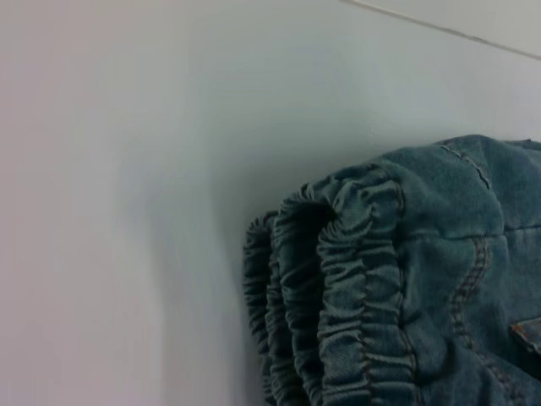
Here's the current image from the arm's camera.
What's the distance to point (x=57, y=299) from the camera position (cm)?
19.8 centimetres.

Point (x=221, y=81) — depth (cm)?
28.0 centimetres.

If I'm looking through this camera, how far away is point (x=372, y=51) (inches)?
13.9 inches.

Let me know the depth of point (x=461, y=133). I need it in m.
0.361 metres.

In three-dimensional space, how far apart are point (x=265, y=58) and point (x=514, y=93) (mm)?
228 millimetres.

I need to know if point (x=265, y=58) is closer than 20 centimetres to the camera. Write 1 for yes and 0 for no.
0

